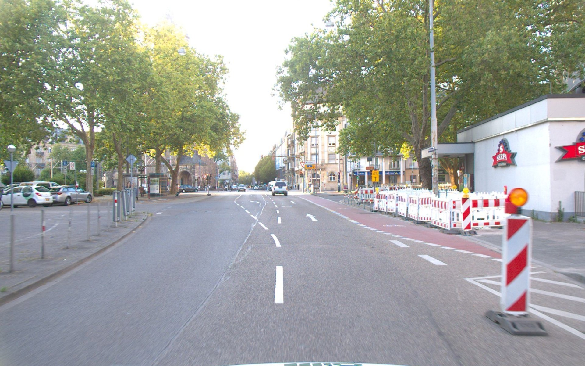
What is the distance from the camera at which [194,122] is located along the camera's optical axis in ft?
200

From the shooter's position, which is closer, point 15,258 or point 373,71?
point 15,258

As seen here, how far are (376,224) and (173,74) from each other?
4272 centimetres

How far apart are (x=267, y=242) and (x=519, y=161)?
512 inches

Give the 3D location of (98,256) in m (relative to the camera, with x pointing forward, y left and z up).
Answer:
(10.83, 4.38, -1.61)

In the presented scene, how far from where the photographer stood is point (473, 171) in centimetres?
2738

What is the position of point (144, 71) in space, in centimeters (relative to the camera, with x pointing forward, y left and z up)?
(4162, 1295, 875)

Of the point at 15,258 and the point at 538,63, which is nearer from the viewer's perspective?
the point at 15,258

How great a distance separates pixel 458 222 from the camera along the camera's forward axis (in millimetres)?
16459

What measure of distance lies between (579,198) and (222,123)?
1967 inches

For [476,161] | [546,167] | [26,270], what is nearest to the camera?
[26,270]

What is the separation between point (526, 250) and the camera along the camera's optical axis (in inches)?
218

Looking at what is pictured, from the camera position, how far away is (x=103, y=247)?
38.4 ft

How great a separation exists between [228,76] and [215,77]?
234 cm

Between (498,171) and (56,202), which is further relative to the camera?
(56,202)

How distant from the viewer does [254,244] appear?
12.9 metres

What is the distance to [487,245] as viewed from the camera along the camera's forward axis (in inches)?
526

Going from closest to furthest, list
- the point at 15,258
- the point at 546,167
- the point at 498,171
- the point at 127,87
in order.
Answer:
the point at 15,258
the point at 546,167
the point at 498,171
the point at 127,87

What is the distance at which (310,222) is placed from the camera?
792 inches

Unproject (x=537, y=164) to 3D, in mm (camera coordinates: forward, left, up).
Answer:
(19250, -9392, 571)

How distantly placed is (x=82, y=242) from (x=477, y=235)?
11.6 m

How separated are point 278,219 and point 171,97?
31.6m

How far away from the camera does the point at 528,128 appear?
20.0 meters
